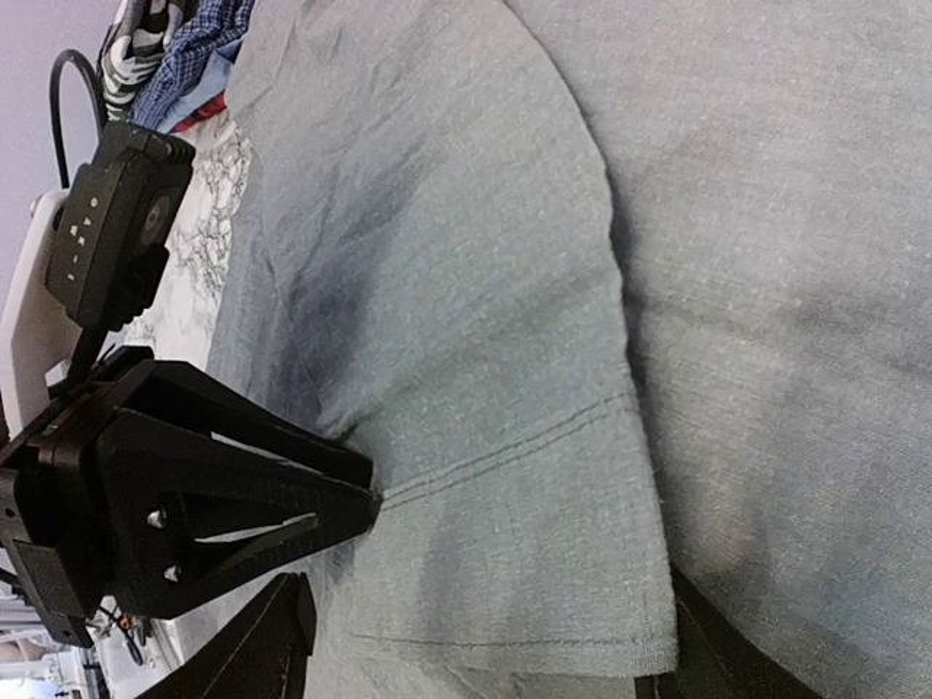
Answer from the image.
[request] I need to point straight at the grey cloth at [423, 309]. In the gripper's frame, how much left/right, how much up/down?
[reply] left: 0.4in, up: 1.3in
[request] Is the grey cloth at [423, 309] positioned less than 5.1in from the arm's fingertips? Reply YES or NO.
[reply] YES
